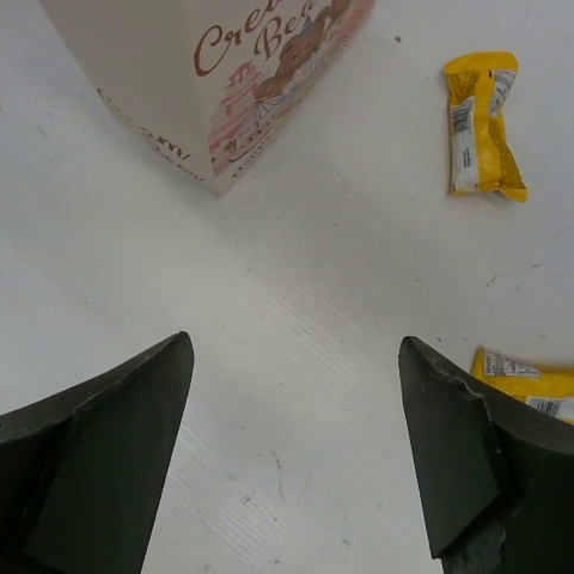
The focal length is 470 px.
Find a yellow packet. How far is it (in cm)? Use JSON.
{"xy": [480, 78], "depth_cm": 39.0}
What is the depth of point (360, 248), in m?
0.387
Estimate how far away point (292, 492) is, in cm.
35.8
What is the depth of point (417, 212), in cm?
39.7
